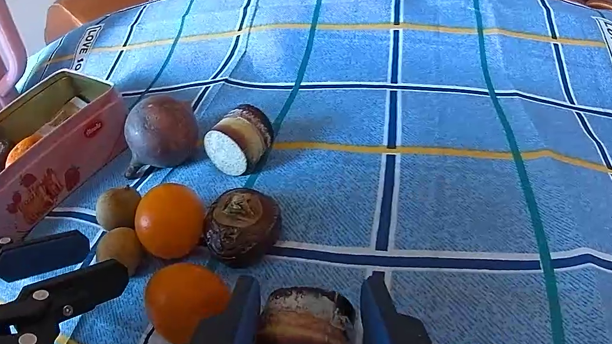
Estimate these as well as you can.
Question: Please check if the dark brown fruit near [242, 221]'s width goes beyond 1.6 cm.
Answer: Yes.

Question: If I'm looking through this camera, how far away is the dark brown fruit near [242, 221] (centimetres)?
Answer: Maybe 15.8 cm.

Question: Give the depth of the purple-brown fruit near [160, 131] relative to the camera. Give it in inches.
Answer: About 7.8 in.

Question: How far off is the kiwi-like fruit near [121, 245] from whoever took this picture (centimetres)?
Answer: About 15.5 cm.

